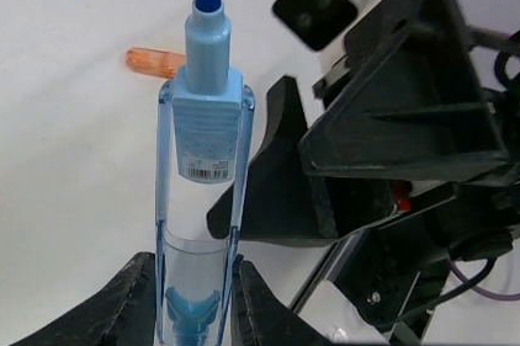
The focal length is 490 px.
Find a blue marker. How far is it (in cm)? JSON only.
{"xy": [206, 105], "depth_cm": 12.4}
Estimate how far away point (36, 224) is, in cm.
34.7
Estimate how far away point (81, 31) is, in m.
0.433
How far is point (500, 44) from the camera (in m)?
0.253
